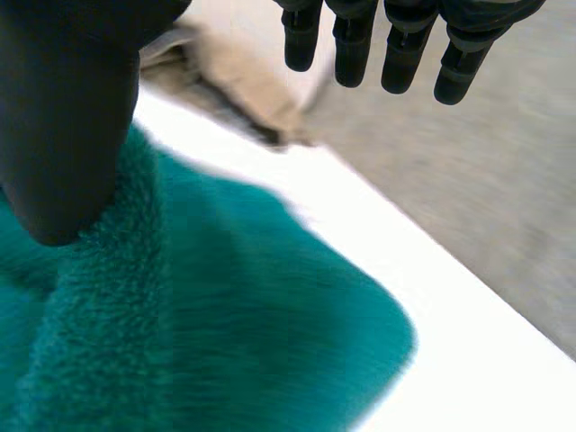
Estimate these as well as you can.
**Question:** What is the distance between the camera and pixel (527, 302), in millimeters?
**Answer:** About 551 millimeters from the camera.

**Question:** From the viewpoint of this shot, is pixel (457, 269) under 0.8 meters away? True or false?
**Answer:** true

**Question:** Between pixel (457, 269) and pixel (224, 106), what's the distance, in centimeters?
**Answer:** Roughly 45.0 centimeters in a straight line.

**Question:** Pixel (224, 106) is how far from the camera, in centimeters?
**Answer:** Maybe 53.7 centimeters.

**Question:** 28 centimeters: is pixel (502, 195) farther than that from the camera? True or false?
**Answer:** true

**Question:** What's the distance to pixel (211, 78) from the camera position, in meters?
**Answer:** 0.514 meters or so.

